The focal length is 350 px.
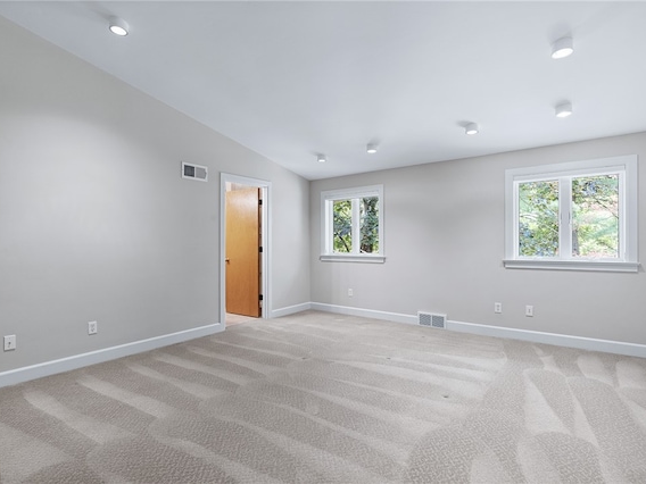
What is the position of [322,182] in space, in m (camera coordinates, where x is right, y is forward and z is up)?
(-0.01, 6.22, 1.06)

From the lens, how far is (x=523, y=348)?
13.0 ft

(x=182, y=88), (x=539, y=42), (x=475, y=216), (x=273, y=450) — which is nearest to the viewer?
(x=273, y=450)

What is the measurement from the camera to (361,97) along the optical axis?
11.5 ft

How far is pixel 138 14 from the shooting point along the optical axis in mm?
2713

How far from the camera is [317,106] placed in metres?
3.77

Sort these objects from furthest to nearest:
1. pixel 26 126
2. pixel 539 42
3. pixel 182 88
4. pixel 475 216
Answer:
pixel 475 216 → pixel 182 88 → pixel 26 126 → pixel 539 42

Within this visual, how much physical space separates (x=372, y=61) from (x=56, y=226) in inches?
127

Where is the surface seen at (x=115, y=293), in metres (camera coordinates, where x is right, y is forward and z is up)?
(-2.20, 3.70, -0.55)

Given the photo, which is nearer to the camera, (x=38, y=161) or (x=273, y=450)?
(x=273, y=450)

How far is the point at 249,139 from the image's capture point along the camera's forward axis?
4845mm

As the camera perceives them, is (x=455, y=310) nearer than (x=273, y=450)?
No

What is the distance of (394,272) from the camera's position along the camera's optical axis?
211 inches

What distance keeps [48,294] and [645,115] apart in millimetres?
5837

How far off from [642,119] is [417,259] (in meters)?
2.83

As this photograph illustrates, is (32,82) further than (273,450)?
Yes

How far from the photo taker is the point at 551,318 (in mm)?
4138

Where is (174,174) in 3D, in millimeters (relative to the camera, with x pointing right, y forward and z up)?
(-1808, 4256, 823)

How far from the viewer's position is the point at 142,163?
3.95m

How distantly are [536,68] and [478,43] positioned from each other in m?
0.59

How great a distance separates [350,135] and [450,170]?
1.54 metres

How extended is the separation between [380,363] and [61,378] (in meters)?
2.93

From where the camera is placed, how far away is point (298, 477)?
1784mm
